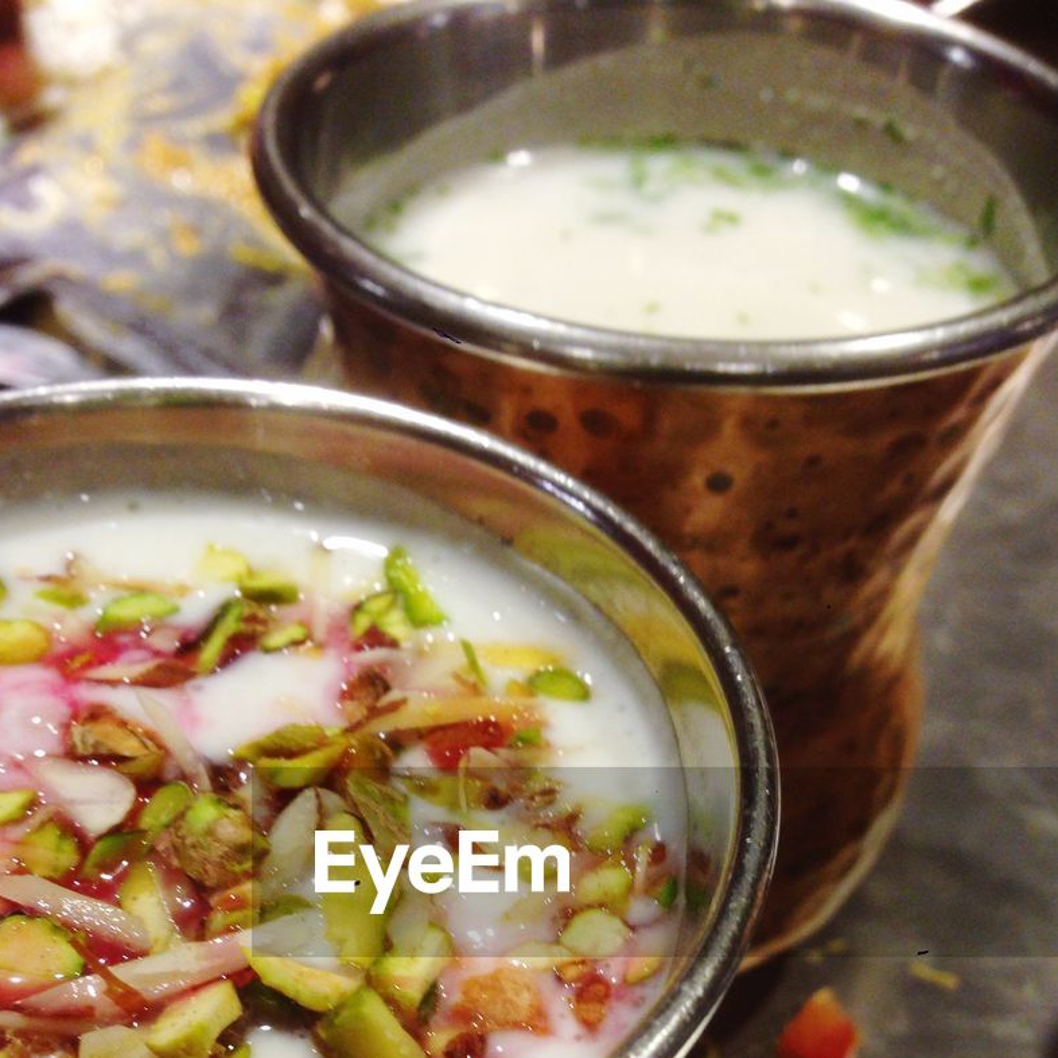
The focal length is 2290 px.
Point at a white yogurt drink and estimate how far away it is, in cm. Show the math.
Position in the image: (691, 241)
Edges: (370, 221), (1006, 272)
Apparent size = √((1006 - 370)² + (272 - 221)²) = 638 px
True size ≈ 7.5 cm
Depth = focal length · true size / apparent size = 2290 · 7.5 / 638 = 26.9 cm
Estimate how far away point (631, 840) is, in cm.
19.1
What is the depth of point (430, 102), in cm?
26.5
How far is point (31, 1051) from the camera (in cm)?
17.4
